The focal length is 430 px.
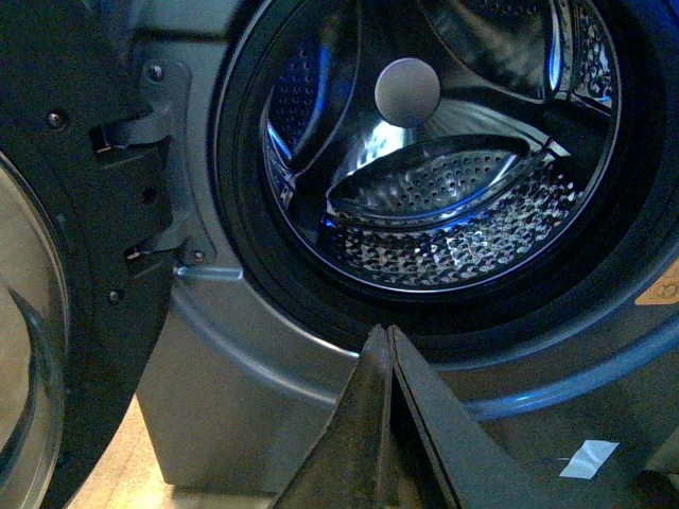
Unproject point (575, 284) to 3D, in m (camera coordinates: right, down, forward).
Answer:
(0.214, 0.022, 0.381)

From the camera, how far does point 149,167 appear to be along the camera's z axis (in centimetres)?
28.1

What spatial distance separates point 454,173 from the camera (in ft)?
2.547

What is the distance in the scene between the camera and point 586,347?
395 mm

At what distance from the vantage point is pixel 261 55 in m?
0.273

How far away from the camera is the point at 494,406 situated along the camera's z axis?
434 mm

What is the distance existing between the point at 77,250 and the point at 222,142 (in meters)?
0.120

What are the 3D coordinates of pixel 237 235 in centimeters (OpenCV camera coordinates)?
(-8.3, -2.0, 34.6)

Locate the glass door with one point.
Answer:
(74, 265)

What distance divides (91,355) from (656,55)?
0.422m

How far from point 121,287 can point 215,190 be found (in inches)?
3.90

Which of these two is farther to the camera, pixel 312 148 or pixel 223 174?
pixel 312 148

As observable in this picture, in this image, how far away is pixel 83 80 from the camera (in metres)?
0.225

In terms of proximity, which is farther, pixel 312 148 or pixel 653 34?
pixel 312 148

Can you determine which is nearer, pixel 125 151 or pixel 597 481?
pixel 125 151

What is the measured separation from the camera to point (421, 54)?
2.192 feet

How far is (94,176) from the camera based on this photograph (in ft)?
0.805

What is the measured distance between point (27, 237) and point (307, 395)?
29.1 cm
